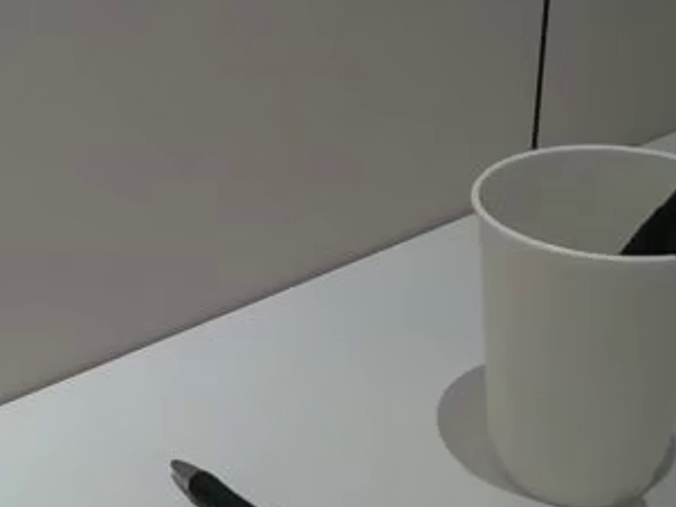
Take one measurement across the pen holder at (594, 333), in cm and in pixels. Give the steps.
Real span ≈ 12.6 cm
Edges: (509, 474), (636, 148)
Span in the image = √((636 − 509)² + (474 − 148)²) = 350 px
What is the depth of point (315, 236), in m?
0.464
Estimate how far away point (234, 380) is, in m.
0.399
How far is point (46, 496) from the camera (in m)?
0.342
